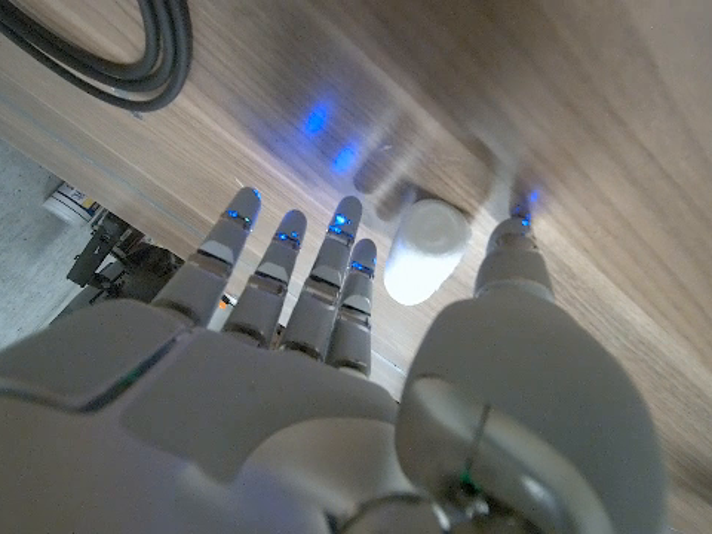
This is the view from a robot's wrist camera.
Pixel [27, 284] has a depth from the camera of 111 centimeters.
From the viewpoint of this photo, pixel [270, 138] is 19 centimeters away.
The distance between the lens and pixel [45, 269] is 116 centimeters.
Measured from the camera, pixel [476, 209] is 15 centimeters away.
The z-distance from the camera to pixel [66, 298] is 138 centimeters.
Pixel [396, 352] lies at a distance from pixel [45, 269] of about 135 centimeters.
